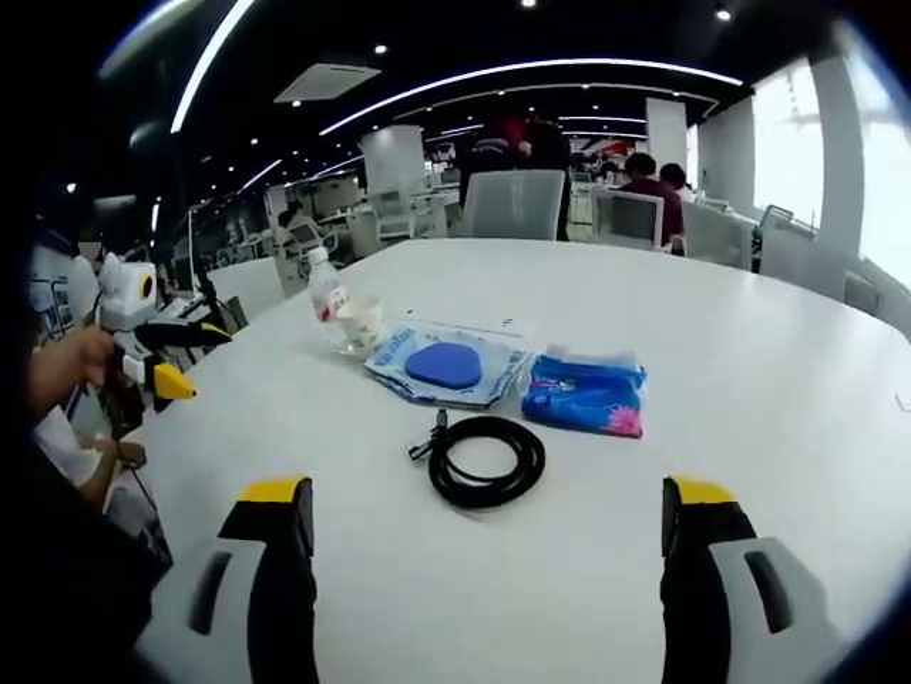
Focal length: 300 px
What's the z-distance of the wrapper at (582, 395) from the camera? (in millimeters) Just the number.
304

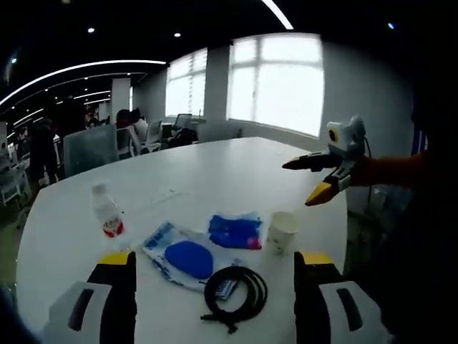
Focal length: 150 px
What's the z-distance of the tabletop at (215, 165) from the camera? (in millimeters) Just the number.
812

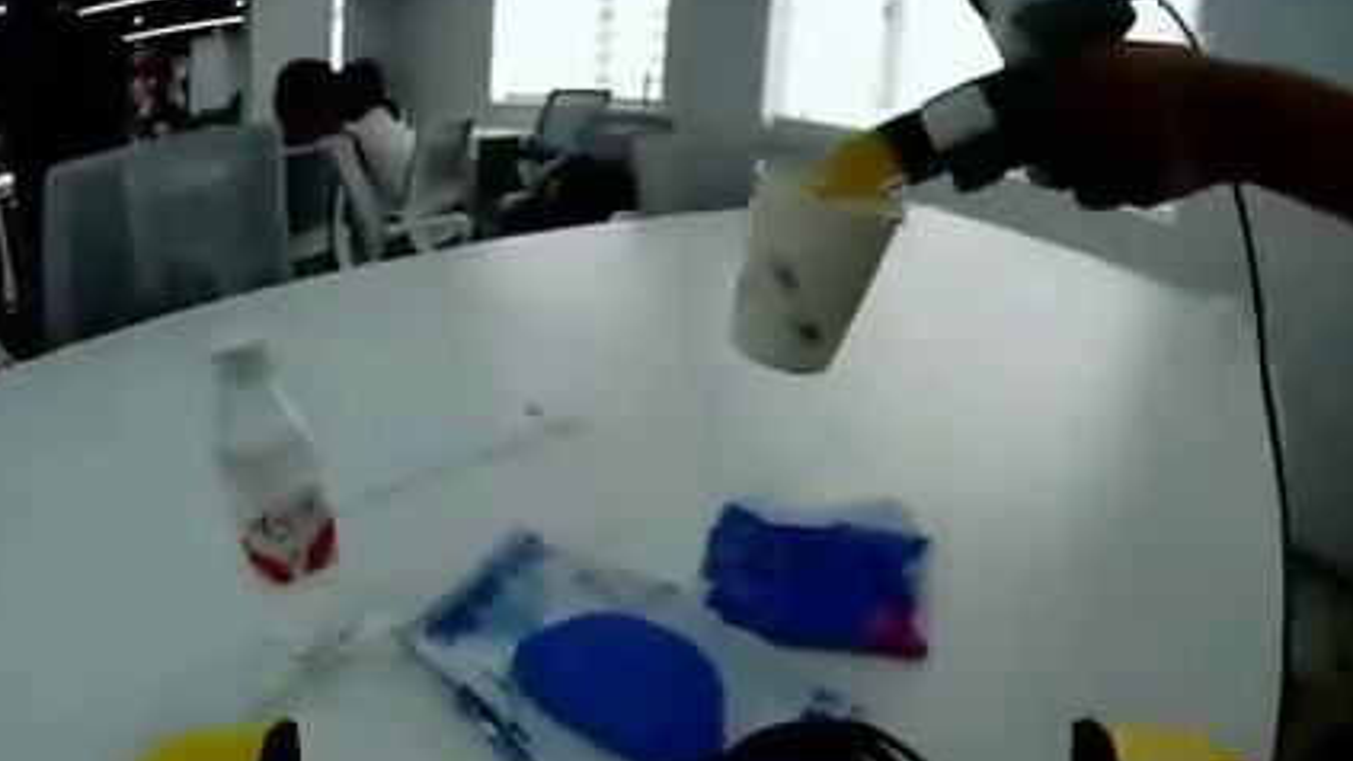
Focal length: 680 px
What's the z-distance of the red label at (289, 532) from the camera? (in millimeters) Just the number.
256

